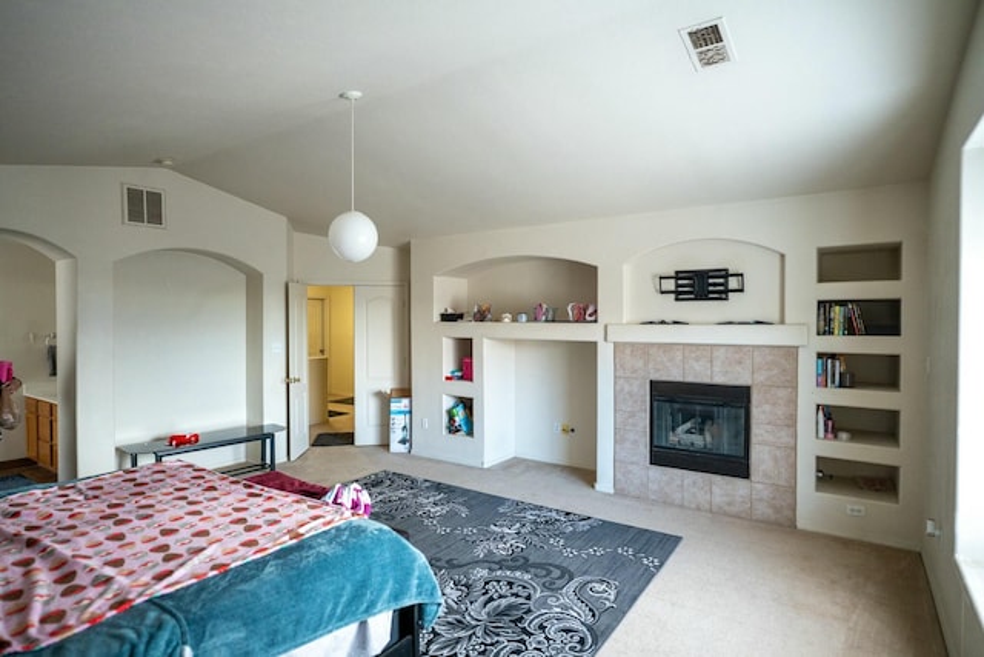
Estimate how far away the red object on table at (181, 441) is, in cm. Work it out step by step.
Endpoints: (166, 441), (199, 438)
True span ≈ 30.6 cm
Apparent span = √((199 - 166)² + (441 - 438)²) = 33 px
Focal length ≈ 540 px
Distance from the camera = focal length · true span / apparent span = 540 · 30.6 / 33 = 500.7 cm
